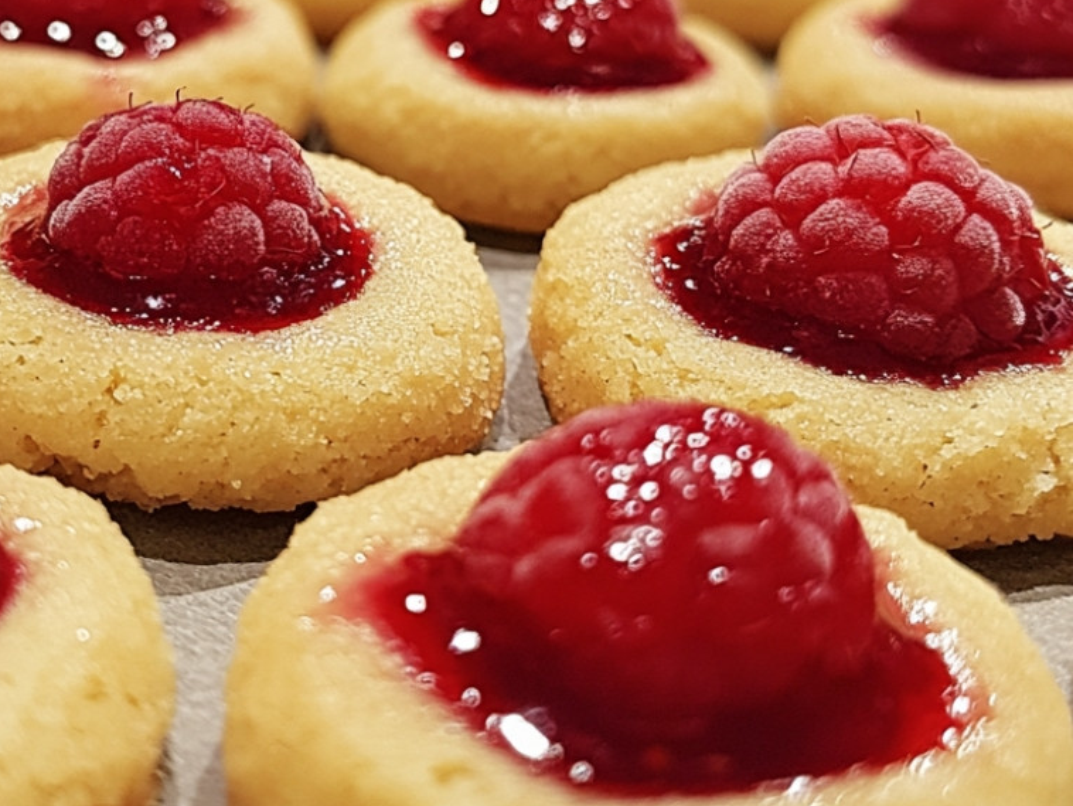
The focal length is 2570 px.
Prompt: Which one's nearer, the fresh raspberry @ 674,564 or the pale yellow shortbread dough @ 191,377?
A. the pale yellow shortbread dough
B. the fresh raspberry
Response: B

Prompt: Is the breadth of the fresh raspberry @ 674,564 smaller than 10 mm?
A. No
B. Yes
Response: A

